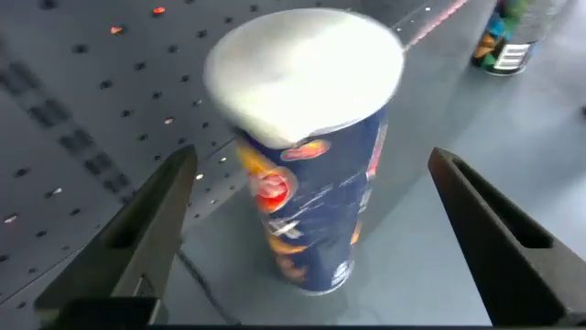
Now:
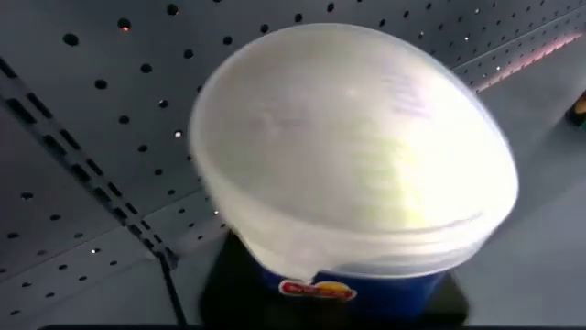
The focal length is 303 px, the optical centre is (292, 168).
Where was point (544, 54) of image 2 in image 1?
[448, 14]
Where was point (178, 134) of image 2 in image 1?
[168, 121]
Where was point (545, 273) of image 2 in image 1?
hidden
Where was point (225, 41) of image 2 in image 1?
[199, 35]
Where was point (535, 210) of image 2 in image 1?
[459, 135]
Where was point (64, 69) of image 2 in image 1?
[75, 74]
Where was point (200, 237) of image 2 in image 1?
[199, 213]
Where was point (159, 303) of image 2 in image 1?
[178, 272]
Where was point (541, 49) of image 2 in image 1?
[445, 10]
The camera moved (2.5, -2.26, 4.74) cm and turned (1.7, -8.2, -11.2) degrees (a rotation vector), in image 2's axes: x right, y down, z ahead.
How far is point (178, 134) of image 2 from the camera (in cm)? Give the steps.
Same point in image 1: (168, 121)
Lens distortion: small
Corrected for the turn = (168, 121) rotated by (-1.7, 8.2, 11.2) degrees = (226, 114)
Disparity in x = 226 − 178 = 48 px
Pixels from centre = 226 − 292 = -66 px
Depth = (focal length × move right − pixels from centre × move ahead) ÷ disparity = (303 × 2.5 − (-66) × 4.74) ÷ 48 = (757.5 − (-312.84)) ÷ 48 = 1070.34 ÷ 48 = 22.3 cm
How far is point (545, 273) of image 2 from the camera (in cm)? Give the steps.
Same point in image 1: hidden, so can't triangulate
Depth by eye ≈ 23.4 cm
